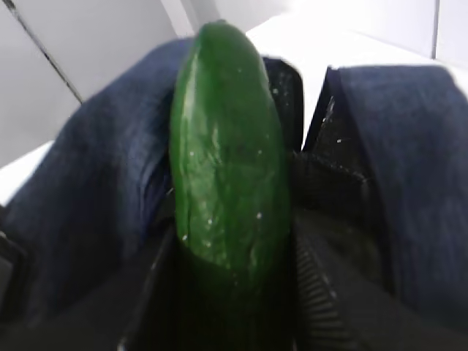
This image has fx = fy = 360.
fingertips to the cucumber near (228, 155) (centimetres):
4.0
